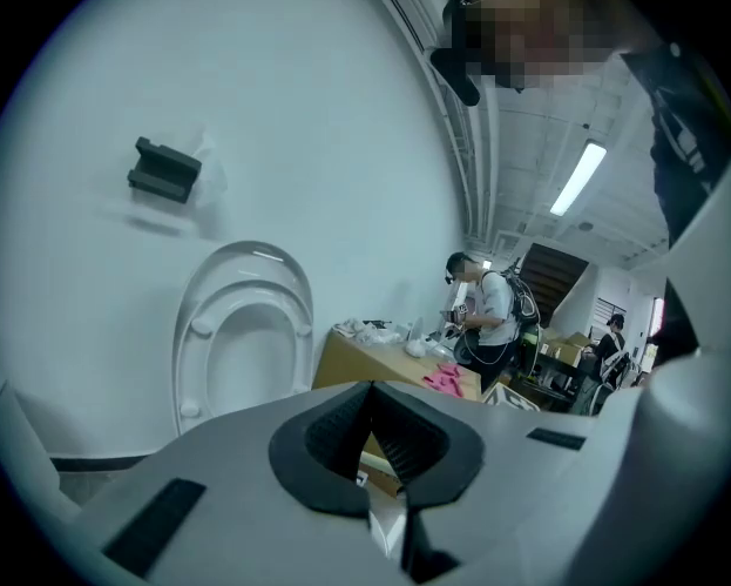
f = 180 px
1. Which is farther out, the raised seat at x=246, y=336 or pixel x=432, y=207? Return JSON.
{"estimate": "pixel x=432, y=207"}
